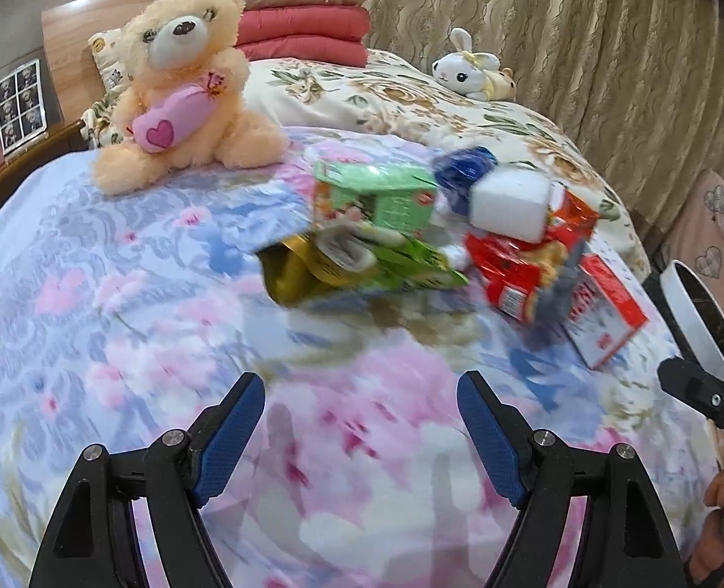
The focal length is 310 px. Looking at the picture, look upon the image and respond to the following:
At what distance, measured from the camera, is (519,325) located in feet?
0.606

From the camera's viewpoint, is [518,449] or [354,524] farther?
[354,524]

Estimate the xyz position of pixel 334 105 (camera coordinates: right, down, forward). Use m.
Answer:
(-0.046, -0.317, 0.457)

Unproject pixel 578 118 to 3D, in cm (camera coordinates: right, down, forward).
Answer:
(108.2, -86.8, 108.9)

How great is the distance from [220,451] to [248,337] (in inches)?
3.34

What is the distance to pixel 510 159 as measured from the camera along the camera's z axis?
0.438m

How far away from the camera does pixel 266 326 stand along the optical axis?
0.157 metres

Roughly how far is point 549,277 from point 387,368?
103 millimetres

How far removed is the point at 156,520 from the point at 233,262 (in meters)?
0.166

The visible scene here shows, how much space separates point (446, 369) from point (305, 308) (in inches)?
3.25

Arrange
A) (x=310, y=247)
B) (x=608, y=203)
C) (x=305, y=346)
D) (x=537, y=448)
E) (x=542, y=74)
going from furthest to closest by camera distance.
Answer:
(x=542, y=74), (x=608, y=203), (x=305, y=346), (x=310, y=247), (x=537, y=448)

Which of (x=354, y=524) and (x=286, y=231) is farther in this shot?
(x=286, y=231)

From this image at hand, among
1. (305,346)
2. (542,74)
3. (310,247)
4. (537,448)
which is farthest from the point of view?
(542,74)

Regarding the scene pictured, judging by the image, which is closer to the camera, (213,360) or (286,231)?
(213,360)

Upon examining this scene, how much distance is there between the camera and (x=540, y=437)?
0.228 feet

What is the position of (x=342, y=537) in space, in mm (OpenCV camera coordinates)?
(-7, 95, 95)

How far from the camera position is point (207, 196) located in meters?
0.235

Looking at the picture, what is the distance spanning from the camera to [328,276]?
0.136 meters

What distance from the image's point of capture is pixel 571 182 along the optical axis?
1.396 feet

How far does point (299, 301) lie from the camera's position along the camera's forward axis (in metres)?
0.145

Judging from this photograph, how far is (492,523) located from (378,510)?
0.053 metres

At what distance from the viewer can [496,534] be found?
0.097 meters

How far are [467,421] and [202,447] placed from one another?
0.284ft
